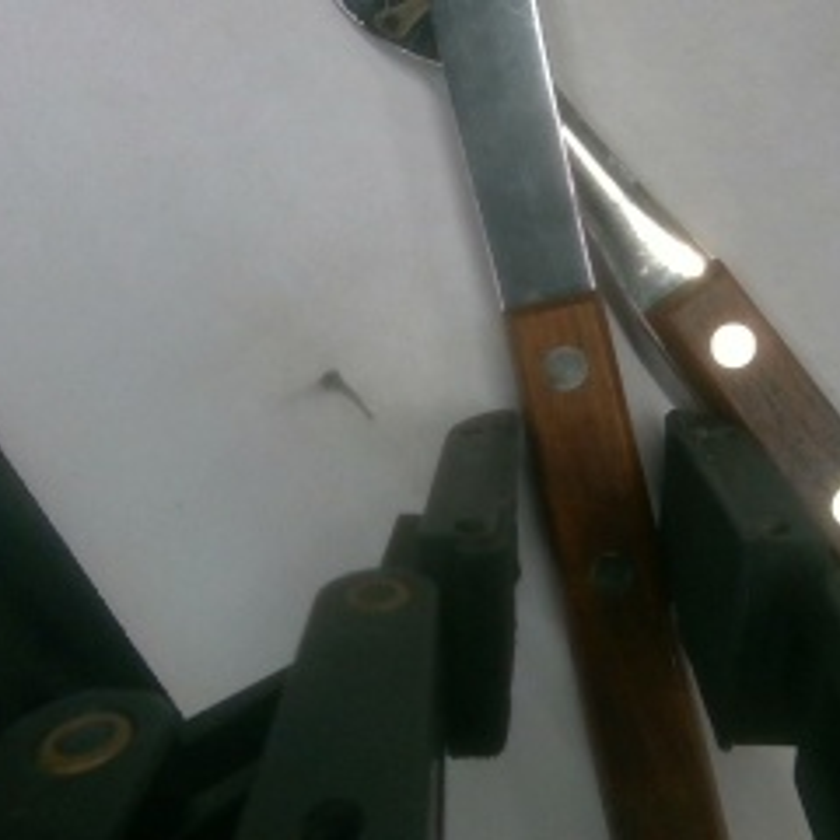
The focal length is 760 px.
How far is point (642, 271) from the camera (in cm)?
10.4
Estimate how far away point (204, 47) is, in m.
0.109
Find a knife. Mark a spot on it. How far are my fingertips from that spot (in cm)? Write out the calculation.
Where the fingertips would meet: pixel (584, 465), depth: about 11.2 cm
Knife: pixel (656, 778), depth: about 8.8 cm
Ahead = object depth - fingertip depth = 8.8 - 11.2 = -2.4 cm
Right of the fingertips: about 0.6 cm
Down from the fingertips: about 3.5 cm
Distance = sqrt(ahead^2 + right^2 + down^2) = sqrt((-2.4)^2 + 0.6^2 + 3.5^2) = 4.3 cm
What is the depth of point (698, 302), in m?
0.102
